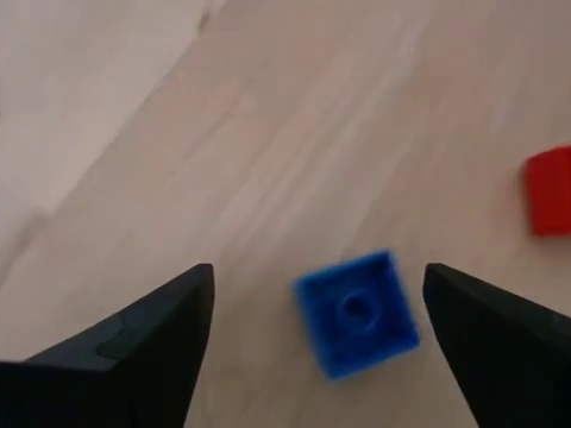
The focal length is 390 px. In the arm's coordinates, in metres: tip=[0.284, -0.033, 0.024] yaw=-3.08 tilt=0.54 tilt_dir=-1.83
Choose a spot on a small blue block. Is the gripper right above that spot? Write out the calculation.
Small blue block: at (352, 301)
Spot straight below the gripper: (295, 284)
Offset right in the image ≈ 0.020 m
Offset up in the image ≈ -0.006 m
Image right, in the arm's axes = (cos(yaw), sin(yaw)) = (cos(-3.08), sin(-3.08)) = (-0.998, -0.062)
Image up, in the arm's axes = (-sin(yaw), cos(yaw)) = (0.062, -0.998)
Move = offset right × image right + offset up × image up = 0.020 × (-0.998, -0.062) + (-0.006) × (0.062, -0.998) = (-0.020, 0.005) m
New position = tip + move = (0.284, -0.033) + (-0.020, 0.005) = (0.264, -0.028) m
Distance to move = √((-0.020)² + 0.005²) = 0.021 m
Lined up (within 0.02 m)? 0.021 ≥ 0.02, so no
